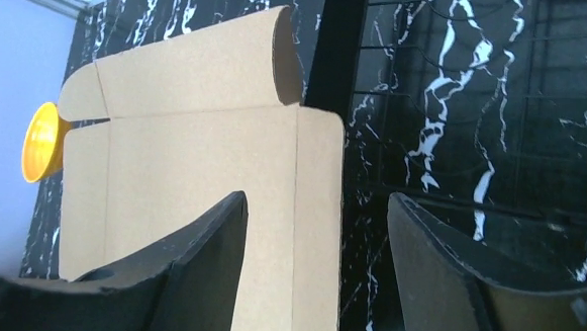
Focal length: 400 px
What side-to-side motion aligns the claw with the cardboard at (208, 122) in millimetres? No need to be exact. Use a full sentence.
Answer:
To line the gripper up with the cardboard at (208, 122), it needs to move 83 mm left.
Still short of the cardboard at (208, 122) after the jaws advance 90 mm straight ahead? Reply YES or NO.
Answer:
YES
